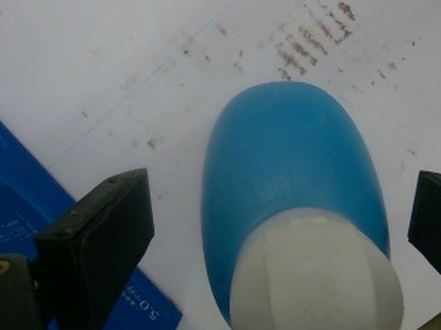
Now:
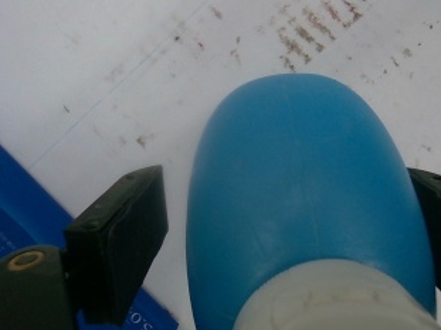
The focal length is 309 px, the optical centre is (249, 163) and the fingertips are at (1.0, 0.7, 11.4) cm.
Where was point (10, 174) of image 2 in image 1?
[33, 172]
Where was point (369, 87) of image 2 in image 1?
[359, 96]
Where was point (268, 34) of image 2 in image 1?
[268, 49]
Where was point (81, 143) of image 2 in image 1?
[97, 145]
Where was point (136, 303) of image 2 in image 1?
[143, 292]
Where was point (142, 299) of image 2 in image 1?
[148, 288]
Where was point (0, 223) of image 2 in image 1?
[26, 213]
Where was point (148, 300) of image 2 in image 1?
[153, 289]
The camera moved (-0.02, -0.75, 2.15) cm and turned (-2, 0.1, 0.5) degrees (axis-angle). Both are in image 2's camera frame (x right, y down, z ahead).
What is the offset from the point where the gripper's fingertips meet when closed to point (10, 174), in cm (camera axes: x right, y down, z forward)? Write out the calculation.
Same point in image 1: (33, 172)
Lens distortion: small
Corrected for the turn = (33, 172) rotated by (2, -0.1, -0.5) degrees = (32, 163)
Parallax in x = 32 - 10 = 22 px
Pixels from centre = 32 - 249 = -217 px
Depth = (focal length × move right - pixels from centre × move ahead) / parallax = (309 × (-0.02) - (-217) × 2.15) / 22 = (-6.18 - (-466.55)) / 22 = 460.37 / 22 = 20.9 cm
Right of the camera ≈ -16.4 cm
Down from the camera ≈ 0.8 cm
Offset = (right, down, depth) - fingertips = (-16.4, 0.8, 20.9) - (1.0, 0.7, 11.4) = (-17.4, 0.1, 9.5) cm
Is that point where the fingertips would close? no
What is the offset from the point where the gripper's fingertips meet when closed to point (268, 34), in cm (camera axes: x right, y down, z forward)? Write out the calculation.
Same point in image 1: (268, 49)
Lens distortion: small
Corrected for the turn = (268, 49) rotated by (2, -0.1, -0.5) degrees = (267, 36)
Parallax in y = 36 - 34 = 2 px, too small to triangulate
Depth by eye ≈ 21.0 cm
Right of the camera = (x - centre x) × depth / focal length = (268 - 249) × 21.0 / 309 = 1.3 cm
Down from the camera = (y - centre y) × depth / focal length = (34 - 163) × 21.0 / 309 = -8.8 cm
Offset = (right, down, depth) - fingertips = (1.3, -8.8, 21.0) - (1.0, 0.7, 11.4) = (0.3, -9.5, 9.6) cm
Is that point where the fingertips would close? no
